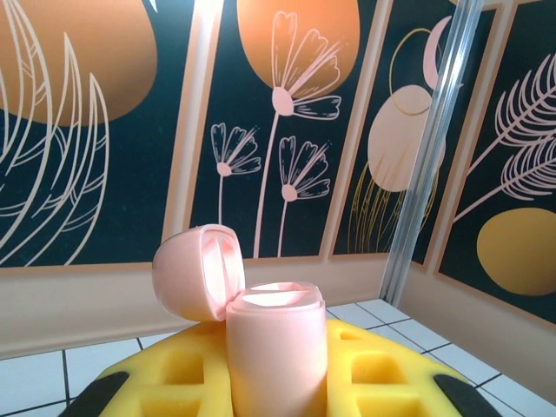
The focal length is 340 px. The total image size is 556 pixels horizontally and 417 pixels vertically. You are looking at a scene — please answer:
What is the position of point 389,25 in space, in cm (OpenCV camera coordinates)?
(23.2, -37.8, 69.7)

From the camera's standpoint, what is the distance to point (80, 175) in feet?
1.54

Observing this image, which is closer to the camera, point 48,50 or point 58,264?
point 48,50

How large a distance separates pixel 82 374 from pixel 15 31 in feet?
1.40

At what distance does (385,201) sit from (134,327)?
612mm

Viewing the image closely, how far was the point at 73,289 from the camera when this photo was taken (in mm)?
502

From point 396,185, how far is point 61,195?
0.71 metres

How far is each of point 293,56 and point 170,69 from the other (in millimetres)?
219

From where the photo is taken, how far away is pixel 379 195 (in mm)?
824

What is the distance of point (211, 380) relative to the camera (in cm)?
6.1

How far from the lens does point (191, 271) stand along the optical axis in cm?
6.9

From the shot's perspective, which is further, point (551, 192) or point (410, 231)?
point (410, 231)

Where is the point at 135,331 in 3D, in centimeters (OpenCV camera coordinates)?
(-23.1, 19.9, 56.1)

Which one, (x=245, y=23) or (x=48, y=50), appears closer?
(x=48, y=50)

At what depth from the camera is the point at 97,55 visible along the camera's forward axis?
442 mm

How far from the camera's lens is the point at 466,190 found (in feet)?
2.60

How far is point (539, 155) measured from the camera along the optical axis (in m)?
0.68

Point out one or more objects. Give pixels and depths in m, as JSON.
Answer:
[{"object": "pale pink oval charging case", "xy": [276, 347], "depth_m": 0.061}]
